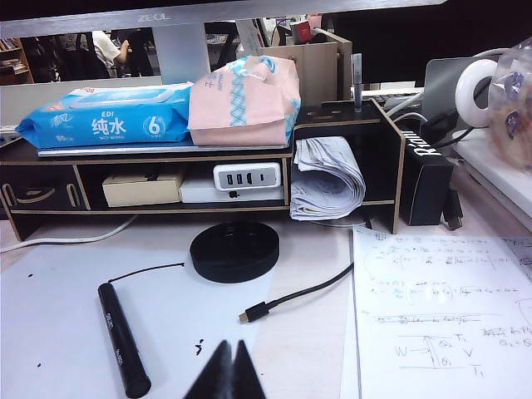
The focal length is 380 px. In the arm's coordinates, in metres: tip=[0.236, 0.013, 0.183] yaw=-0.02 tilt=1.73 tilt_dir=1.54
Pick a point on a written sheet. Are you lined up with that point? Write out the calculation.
Written sheet: at (444, 302)
Spot straight below the gripper: below the picture
Gap right in the picture ≈ 0.149 m
Gap up in the picture ≈ 0.209 m
Picture right, in the arm's axes = (cos(yaw), sin(yaw)) = (cos(-0.02), sin(-0.02)) = (1.000, -0.020)
Picture up, in the arm's axes = (-sin(yaw), cos(yaw)) = (0.020, 1.000)
Move = gap right × picture right + gap up × picture up = 0.149 × (1.000, -0.020) + 0.209 × (0.020, 1.000) = (0.153, 0.206) m
Target = tip + move = (0.236, 0.013) + (0.153, 0.206) = (0.389, 0.219) m
Length of the move = √(0.153² + 0.206²) = 0.257 m
Lined up (within 0.02 m)? 0.257 ≥ 0.02, so no
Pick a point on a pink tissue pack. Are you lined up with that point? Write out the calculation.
Pink tissue pack: at (246, 103)
Spot straight below the gripper: below the picture
Gap right in the picture ≈ -0.024 m
Gap up in the picture ≈ 0.338 m
Picture right, in the arm's axes = (cos(yaw), sin(yaw)) = (cos(-0.02), sin(-0.02)) = (1.000, -0.020)
Picture up, in the arm's axes = (-sin(yaw), cos(yaw)) = (0.020, 1.000)
Move = gap right × picture right + gap up × picture up = -0.024 × (1.000, -0.020) + 0.338 × (0.020, 1.000) = (-0.017, 0.338) m
Target = tip + move = (0.236, 0.013) + (-0.017, 0.338) = (0.219, 0.351) m
Length of the move = √((-0.017)² + 0.338²) = 0.338 m
Lined up (within 0.02 m)? 0.338 ≥ 0.02, so no
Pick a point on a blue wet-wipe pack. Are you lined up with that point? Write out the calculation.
Blue wet-wipe pack: at (89, 116)
Spot straight below the gripper: below the picture
Gap right in the picture ≈ -0.201 m
Gap up in the picture ≈ 0.347 m
Picture right, in the arm's axes = (cos(yaw), sin(yaw)) = (cos(-0.02), sin(-0.02)) = (1.000, -0.020)
Picture up, in the arm's axes = (-sin(yaw), cos(yaw)) = (0.020, 1.000)
Move = gap right × picture right + gap up × picture up = -0.201 × (1.000, -0.020) + 0.347 × (0.020, 1.000) = (-0.194, 0.351) m
Target = tip + move = (0.236, 0.013) + (-0.194, 0.351) = (0.042, 0.364) m
Length of the move = √((-0.194)² + 0.351²) = 0.401 m
Lined up (within 0.02 m)? 0.401 ≥ 0.02, so no
